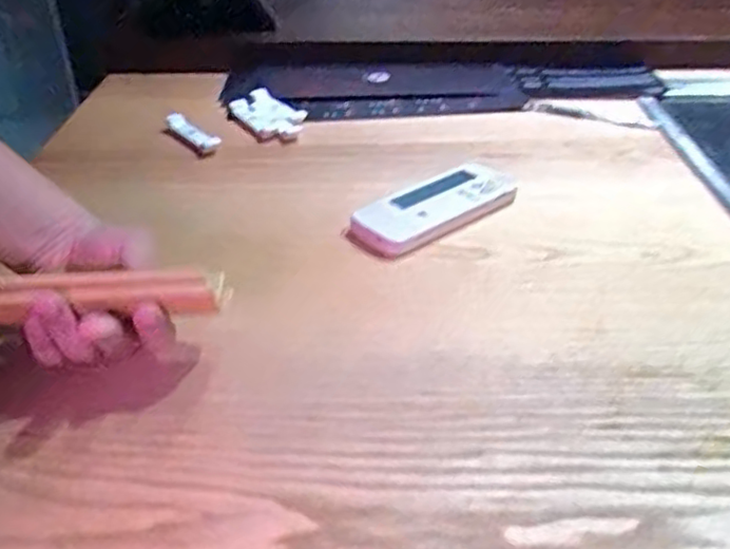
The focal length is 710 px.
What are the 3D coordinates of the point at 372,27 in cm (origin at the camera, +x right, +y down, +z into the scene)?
(1.2, -37.0, 106.5)

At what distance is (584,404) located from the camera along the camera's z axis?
428mm

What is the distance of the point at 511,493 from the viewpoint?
378 mm

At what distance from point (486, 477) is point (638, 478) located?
82 millimetres

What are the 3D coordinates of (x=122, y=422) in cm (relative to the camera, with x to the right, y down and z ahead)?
(-14.5, 8.9, 42.5)

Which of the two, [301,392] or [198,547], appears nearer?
[198,547]

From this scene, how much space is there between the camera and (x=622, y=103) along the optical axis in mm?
792

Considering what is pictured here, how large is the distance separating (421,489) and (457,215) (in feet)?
0.895

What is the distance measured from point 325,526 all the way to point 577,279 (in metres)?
0.283

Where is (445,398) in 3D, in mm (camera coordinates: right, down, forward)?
(49, 75, 430)

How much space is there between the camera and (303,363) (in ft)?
1.535

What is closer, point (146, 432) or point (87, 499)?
point (87, 499)

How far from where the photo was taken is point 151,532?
0.360 m

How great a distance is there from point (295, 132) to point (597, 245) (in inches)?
13.41

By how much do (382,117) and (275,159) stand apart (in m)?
0.149

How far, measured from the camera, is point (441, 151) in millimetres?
735

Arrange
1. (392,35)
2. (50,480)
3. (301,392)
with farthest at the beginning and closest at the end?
(392,35) → (301,392) → (50,480)

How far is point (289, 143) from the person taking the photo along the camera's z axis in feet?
2.444

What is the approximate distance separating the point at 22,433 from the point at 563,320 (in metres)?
0.357

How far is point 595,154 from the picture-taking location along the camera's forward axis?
27.32 inches

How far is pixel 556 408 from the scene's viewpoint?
42.4cm

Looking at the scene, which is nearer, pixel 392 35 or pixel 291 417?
pixel 291 417

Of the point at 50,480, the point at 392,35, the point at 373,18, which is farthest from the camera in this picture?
the point at 373,18
